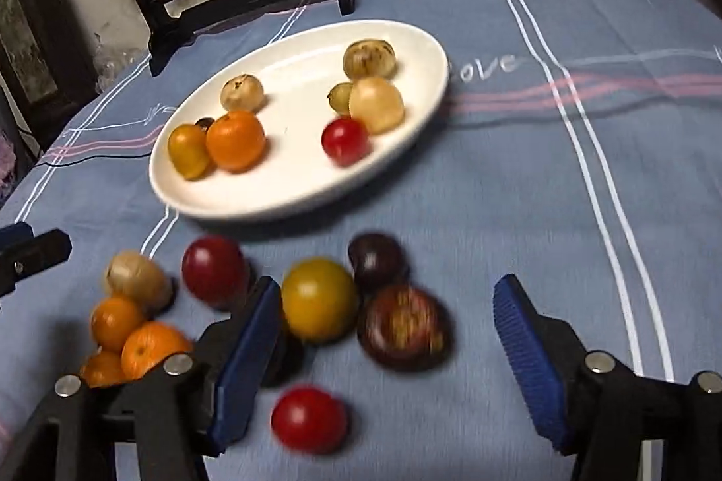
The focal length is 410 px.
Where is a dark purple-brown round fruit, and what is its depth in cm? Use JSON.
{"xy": [405, 327], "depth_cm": 16.3}
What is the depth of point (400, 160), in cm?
26.2
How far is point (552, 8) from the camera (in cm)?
36.9
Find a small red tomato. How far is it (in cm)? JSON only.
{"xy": [309, 418], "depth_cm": 13.6}
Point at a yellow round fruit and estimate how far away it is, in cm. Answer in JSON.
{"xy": [319, 299], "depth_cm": 17.1}
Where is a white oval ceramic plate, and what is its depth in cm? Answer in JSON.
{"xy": [288, 198], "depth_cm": 21.8}
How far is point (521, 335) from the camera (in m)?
0.093
